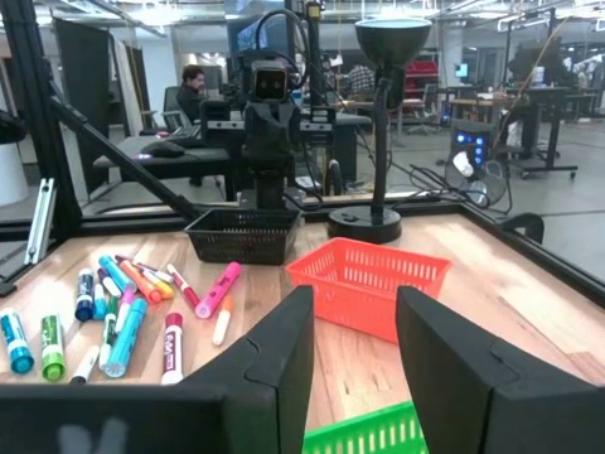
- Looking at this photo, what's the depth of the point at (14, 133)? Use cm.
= 68.9
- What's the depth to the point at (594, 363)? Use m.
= 0.359
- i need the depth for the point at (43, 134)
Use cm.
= 66.5
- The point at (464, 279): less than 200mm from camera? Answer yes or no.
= no
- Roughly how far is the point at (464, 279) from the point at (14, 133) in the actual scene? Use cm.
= 74.2
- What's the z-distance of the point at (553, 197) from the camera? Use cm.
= 358.0
